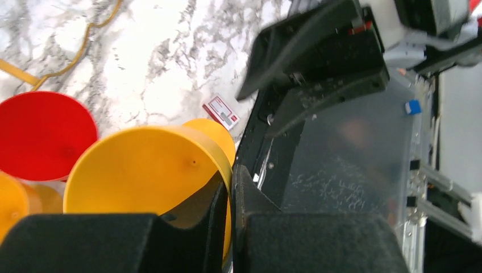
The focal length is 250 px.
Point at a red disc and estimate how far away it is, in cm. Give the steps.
Location: (49, 133)
Edge pixels: (49, 91), (49, 180)
Span in the image = 180 − 91 = 89 px
Physical span ≈ 8.2 cm
Distance from the camera = focal length × physical span ÷ span in the image = 250 × 8.2 ÷ 89 = 23.0 cm
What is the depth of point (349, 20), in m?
0.195
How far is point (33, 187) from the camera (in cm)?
22.5
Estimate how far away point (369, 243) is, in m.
0.031
